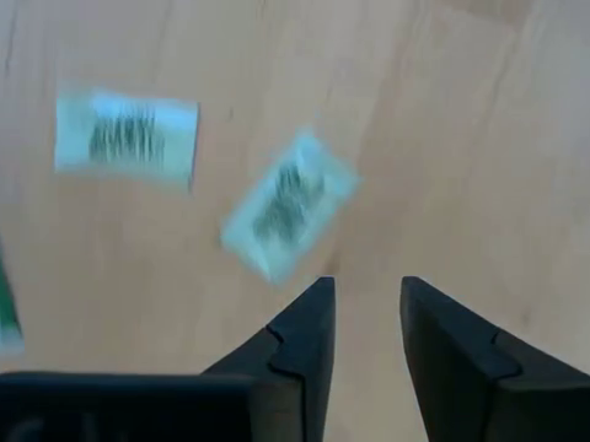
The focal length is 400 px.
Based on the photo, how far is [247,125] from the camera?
0.569ft

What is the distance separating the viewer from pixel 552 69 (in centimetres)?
15.7

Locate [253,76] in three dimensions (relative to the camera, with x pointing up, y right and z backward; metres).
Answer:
(0.061, -0.017, -0.171)

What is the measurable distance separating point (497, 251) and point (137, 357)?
0.172 m

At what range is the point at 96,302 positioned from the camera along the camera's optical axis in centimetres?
19.1

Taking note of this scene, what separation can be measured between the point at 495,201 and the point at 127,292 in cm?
17.0

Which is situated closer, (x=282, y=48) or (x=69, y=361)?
(x=282, y=48)

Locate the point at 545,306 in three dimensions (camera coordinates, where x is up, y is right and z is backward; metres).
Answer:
(-0.038, 0.110, -0.168)

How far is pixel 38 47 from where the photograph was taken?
179 millimetres

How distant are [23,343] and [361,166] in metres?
0.181

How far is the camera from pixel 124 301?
0.189 m

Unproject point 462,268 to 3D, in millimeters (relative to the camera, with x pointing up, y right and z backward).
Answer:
(-21, 74, -170)

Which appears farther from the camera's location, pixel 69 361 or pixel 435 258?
pixel 69 361

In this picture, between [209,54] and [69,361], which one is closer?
[209,54]

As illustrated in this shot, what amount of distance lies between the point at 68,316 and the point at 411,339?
0.169 metres

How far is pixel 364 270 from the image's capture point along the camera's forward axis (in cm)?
17.5

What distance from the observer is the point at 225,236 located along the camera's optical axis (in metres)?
0.180

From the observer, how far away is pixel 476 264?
169 millimetres

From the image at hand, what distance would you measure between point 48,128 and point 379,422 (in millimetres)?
202

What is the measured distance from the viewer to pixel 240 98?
17.2 cm

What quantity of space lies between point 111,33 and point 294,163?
9.7 centimetres
